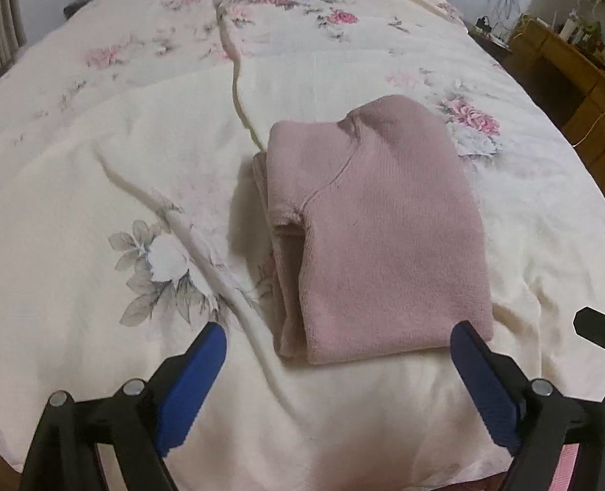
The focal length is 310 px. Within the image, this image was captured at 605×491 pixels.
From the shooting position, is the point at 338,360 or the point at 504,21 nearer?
the point at 338,360

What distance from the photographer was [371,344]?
0.248m

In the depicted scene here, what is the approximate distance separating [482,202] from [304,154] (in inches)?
10.08

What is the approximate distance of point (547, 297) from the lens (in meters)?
0.298

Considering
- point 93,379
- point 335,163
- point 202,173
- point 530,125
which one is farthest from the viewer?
point 530,125

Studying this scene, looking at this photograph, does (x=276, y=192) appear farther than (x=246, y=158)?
No

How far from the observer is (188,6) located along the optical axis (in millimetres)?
669

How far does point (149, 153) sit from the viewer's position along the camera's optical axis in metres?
0.345

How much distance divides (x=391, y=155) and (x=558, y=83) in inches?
76.57

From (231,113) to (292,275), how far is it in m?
0.296

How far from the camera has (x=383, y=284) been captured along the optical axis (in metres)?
0.255

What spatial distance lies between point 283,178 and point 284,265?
0.075 meters

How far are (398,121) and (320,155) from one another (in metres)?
0.107

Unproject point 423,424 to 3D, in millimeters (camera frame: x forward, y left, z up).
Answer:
(226, -106, -165)

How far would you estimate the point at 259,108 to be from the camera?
1.419 ft

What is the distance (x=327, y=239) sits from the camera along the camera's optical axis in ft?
0.818

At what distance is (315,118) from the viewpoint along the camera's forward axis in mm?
435

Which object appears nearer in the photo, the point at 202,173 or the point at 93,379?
the point at 93,379

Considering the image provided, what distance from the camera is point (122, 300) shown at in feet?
0.781

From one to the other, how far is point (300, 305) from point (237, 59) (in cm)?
51.9

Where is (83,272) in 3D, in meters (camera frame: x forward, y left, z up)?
(0.242, 0.219, -0.026)

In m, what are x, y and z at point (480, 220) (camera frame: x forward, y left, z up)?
(0.278, -0.186, 0.026)

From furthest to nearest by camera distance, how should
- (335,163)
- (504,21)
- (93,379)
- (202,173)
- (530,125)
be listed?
1. (504,21)
2. (530,125)
3. (202,173)
4. (335,163)
5. (93,379)
